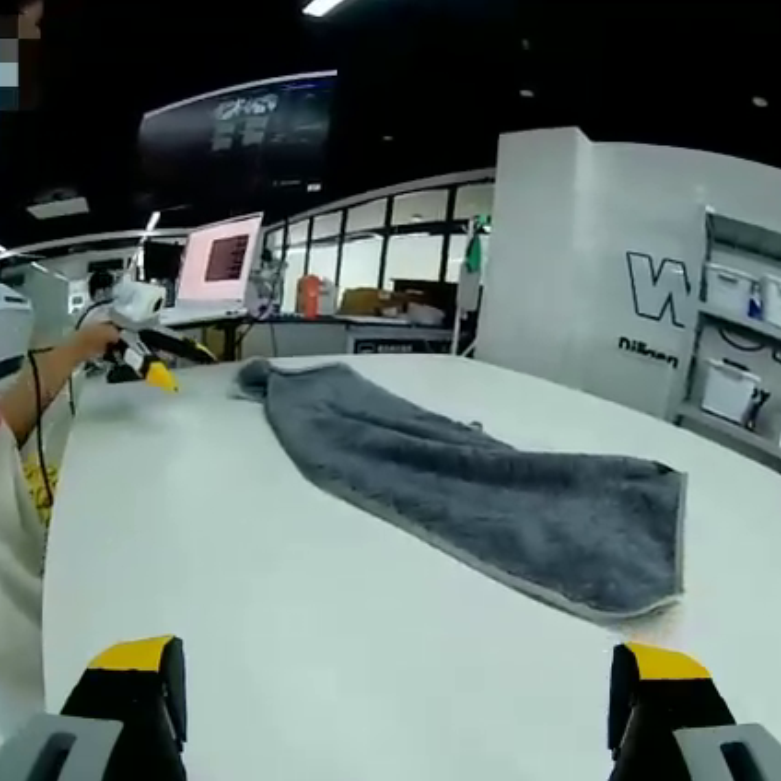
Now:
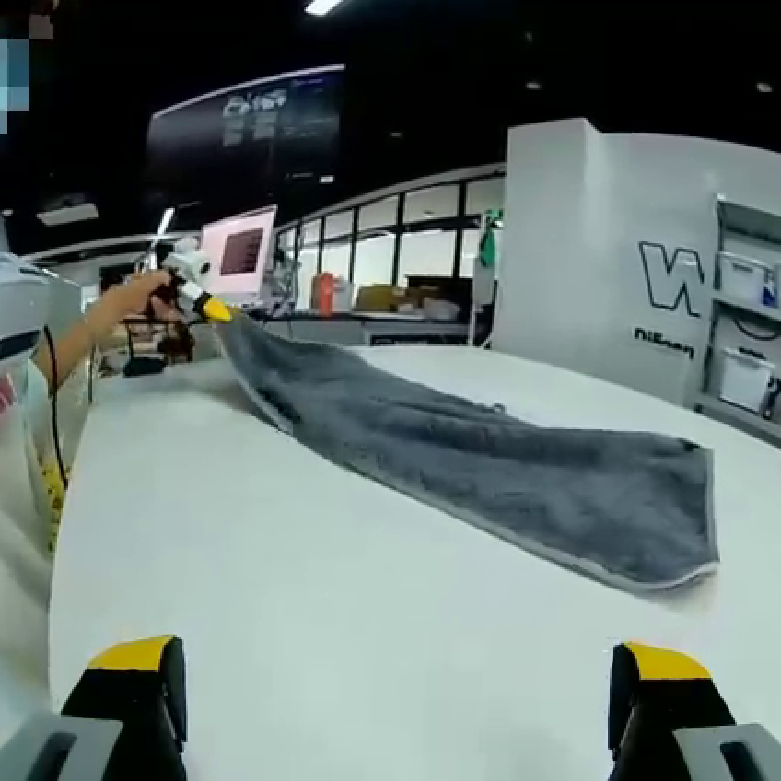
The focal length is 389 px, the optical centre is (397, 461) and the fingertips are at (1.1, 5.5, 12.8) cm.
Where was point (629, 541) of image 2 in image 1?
[594, 569]
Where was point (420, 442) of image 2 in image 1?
[394, 465]
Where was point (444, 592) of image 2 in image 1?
[411, 619]
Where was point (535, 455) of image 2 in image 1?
[507, 479]
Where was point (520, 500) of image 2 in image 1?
[489, 525]
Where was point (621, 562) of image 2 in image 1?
[583, 591]
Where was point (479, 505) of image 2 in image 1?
[450, 531]
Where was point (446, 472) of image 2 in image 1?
[419, 495]
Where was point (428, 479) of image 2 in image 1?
[400, 503]
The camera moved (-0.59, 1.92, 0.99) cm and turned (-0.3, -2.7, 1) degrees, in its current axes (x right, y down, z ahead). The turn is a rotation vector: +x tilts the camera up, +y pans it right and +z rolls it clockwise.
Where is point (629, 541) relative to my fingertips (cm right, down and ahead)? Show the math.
Same point in image 1: (594, 569)
Lens distortion: too large to triangulate
Depth by eye ≈ 23.5 cm
Right of the camera ≈ 16.4 cm
Down from the camera ≈ 5.7 cm
Offset = (right, down, depth) - fingertips = (16.4, 5.7, 23.5) - (1.1, 5.5, 12.8) = (15.3, 0.2, 10.7) cm
If I closed now, would that point be between the fingertips? no
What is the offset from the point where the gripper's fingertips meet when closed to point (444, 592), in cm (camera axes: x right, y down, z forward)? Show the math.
Same point in image 1: (411, 619)
Lens distortion: too large to triangulate
Depth by eye ≈ 20.2 cm
Right of the camera ≈ 2.6 cm
Down from the camera ≈ 7.1 cm
Offset = (right, down, depth) - fingertips = (2.6, 7.1, 20.2) - (1.1, 5.5, 12.8) = (1.5, 1.6, 7.4) cm
If I closed now, would that point be between the fingertips? no
